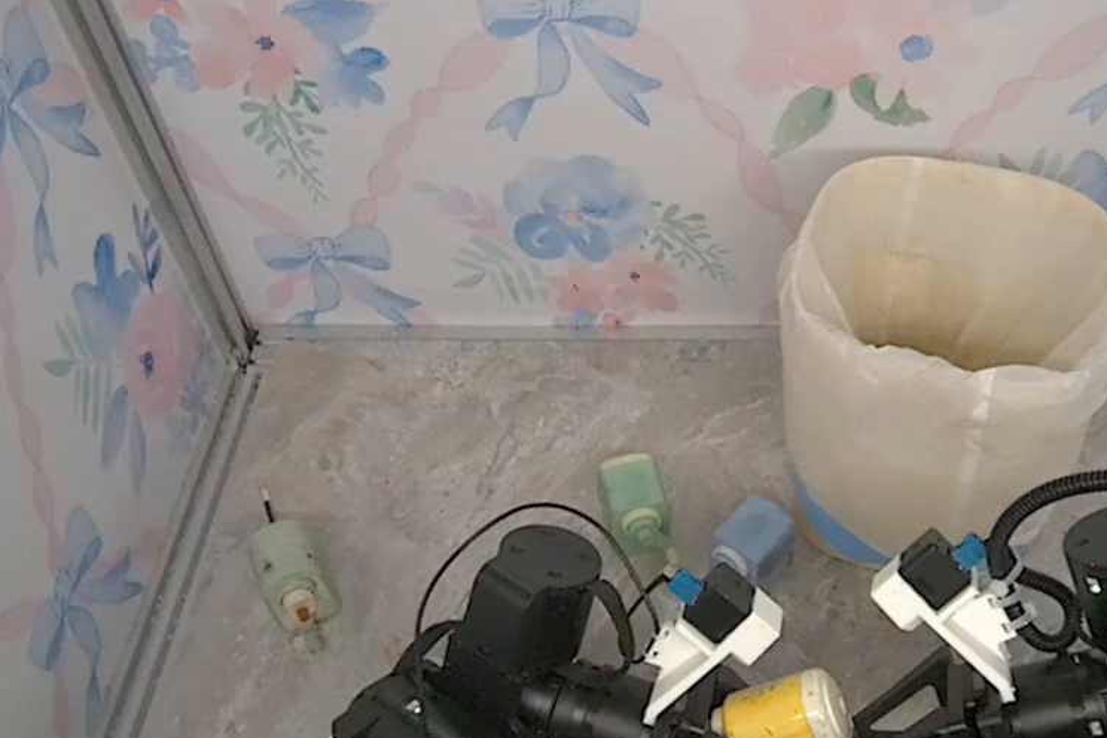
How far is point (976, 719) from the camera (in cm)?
56.4
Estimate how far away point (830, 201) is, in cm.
92.9
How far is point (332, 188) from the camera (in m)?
1.123
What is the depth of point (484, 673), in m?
0.592
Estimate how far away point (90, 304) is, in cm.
99.1
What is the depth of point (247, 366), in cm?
123.6
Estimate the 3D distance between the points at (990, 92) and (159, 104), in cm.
78.1
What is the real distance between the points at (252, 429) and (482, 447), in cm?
25.1
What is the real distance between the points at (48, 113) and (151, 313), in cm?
23.2
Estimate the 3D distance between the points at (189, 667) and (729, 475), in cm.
52.4
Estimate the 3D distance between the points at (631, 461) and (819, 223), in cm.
28.1
